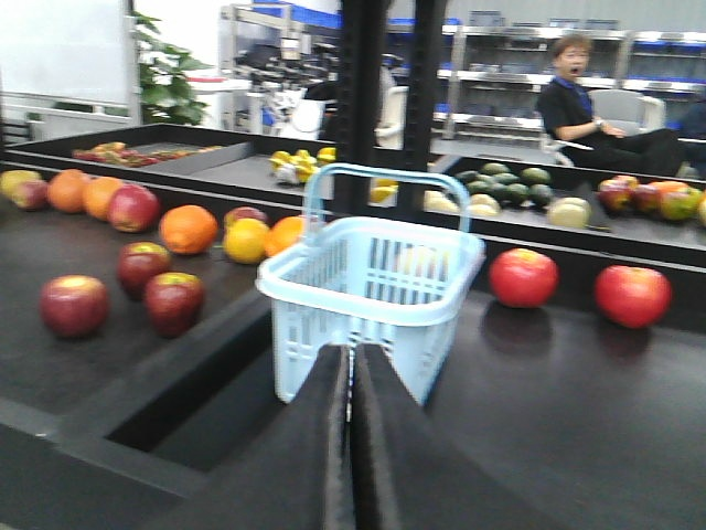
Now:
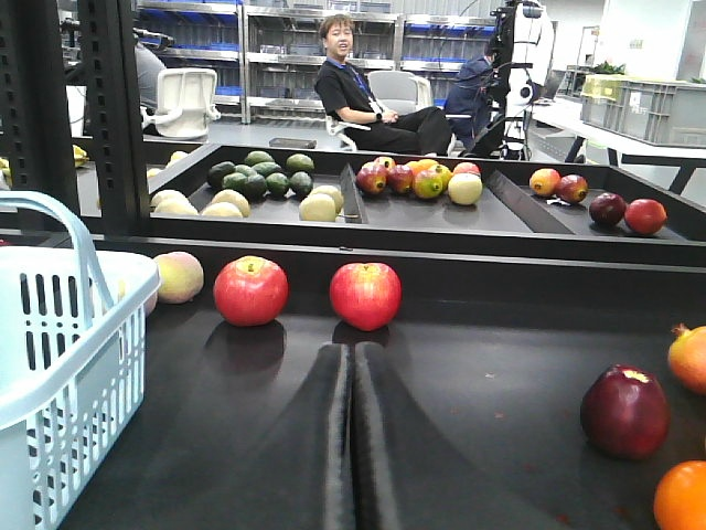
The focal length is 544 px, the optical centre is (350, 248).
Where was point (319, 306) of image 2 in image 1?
[577, 301]
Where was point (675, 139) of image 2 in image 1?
out of view
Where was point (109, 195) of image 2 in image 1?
[404, 189]
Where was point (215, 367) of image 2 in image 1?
[497, 333]
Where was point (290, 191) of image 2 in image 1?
[528, 202]
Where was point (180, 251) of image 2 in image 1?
hidden
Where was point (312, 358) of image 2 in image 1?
[581, 341]
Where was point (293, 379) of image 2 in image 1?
[568, 354]
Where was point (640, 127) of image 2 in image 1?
out of view
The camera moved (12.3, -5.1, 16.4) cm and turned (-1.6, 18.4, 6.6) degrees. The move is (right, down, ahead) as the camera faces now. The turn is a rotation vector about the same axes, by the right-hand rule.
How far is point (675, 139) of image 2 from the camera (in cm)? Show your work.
Same point in image 1: out of view, so can't triangulate
Depth ≈ 201.7 cm
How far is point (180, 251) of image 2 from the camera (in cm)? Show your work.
Same point in image 1: hidden, so can't triangulate
Depth ≈ 83.2 cm
